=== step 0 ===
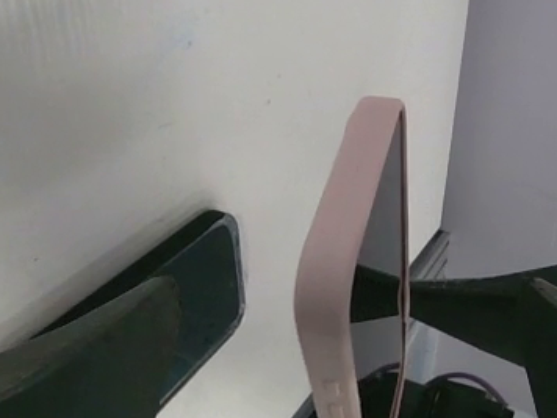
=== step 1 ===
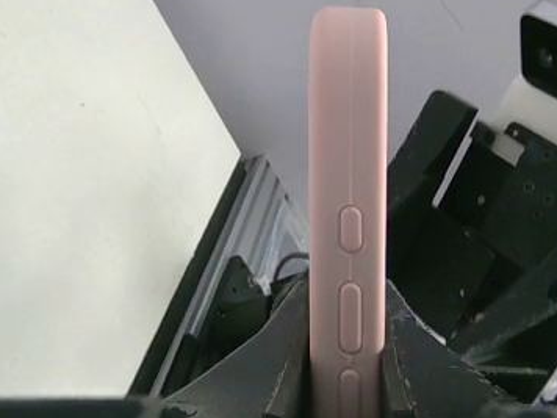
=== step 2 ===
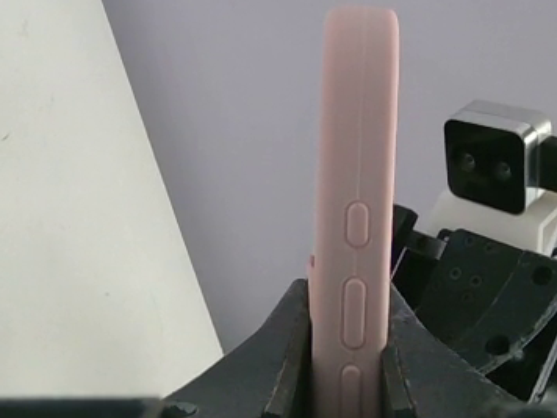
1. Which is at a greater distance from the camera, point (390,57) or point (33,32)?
point (33,32)
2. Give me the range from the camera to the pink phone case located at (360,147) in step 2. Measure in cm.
10.0 centimetres
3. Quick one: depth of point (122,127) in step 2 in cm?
74.8 centimetres
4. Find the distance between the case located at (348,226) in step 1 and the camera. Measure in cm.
10.1 centimetres
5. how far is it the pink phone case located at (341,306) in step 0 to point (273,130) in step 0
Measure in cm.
23.6 centimetres
